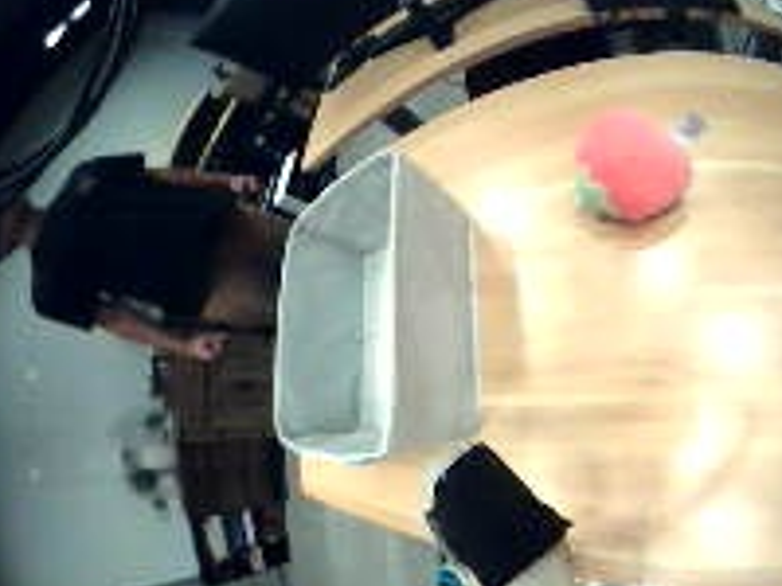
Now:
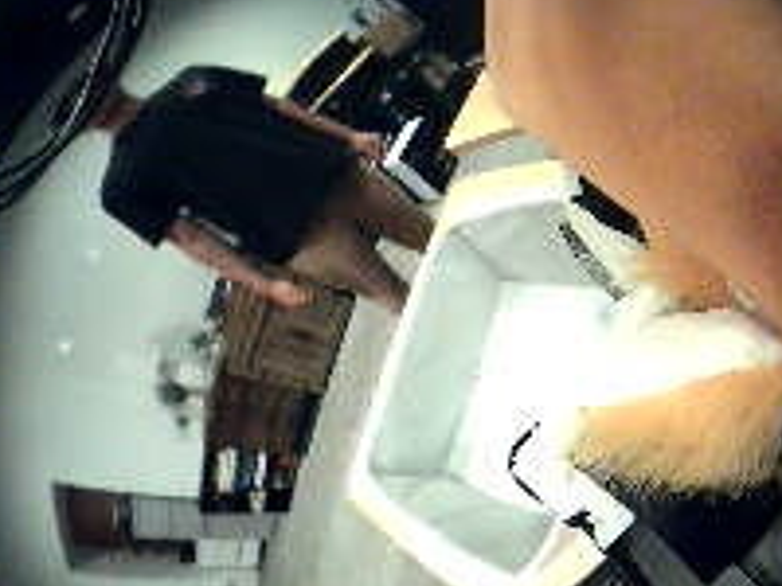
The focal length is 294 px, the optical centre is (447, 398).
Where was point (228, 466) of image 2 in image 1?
[216, 534]
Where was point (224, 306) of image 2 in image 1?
[166, 382]
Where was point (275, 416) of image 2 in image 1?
[245, 471]
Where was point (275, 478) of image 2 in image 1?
[266, 532]
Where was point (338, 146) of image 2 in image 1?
[218, 198]
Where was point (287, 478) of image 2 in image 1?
[277, 529]
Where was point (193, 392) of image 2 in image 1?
[162, 473]
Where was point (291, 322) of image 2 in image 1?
[231, 377]
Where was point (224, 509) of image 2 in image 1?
[228, 578]
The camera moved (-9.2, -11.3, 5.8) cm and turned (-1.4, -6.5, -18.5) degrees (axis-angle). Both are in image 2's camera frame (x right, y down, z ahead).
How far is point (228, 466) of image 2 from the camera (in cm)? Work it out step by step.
In image 1: (216, 534)
Lens distortion: too large to triangulate
Depth ≈ 189.9 cm
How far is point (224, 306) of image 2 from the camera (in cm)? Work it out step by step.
In image 1: (166, 382)
Lens distortion: too large to triangulate
Depth ≈ 171.4 cm
